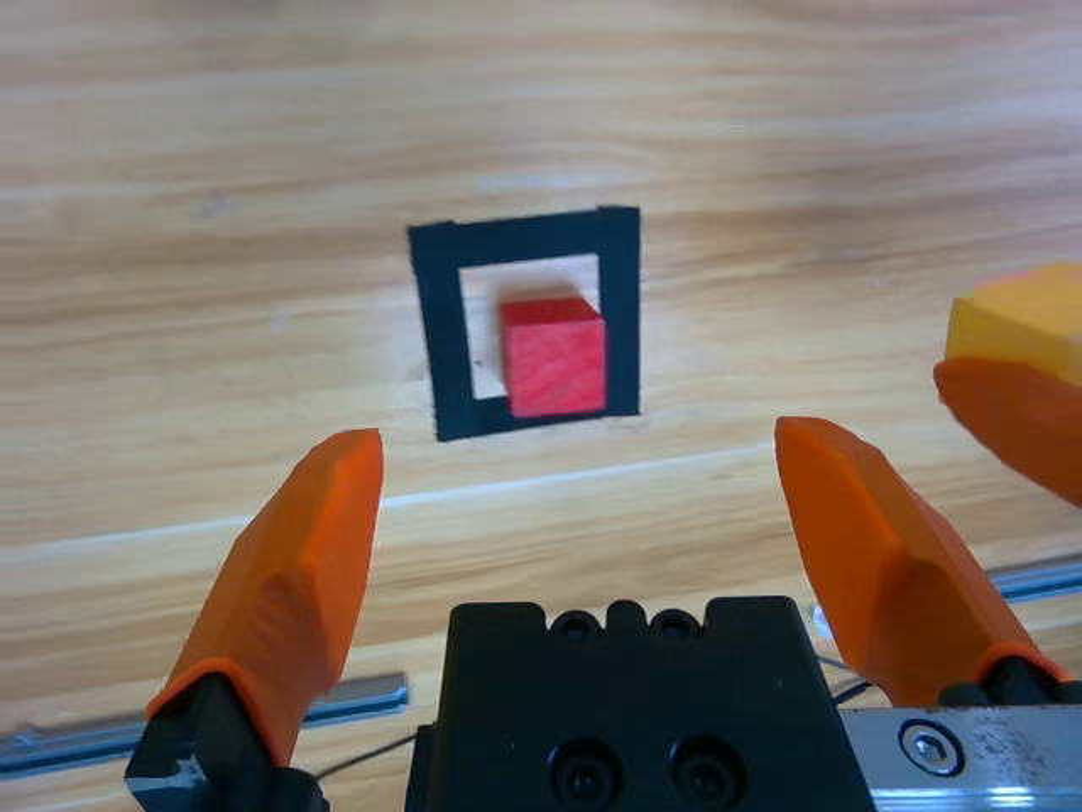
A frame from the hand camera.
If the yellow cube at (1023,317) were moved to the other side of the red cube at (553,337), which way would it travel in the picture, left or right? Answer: left
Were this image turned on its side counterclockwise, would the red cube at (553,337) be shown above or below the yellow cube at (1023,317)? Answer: below
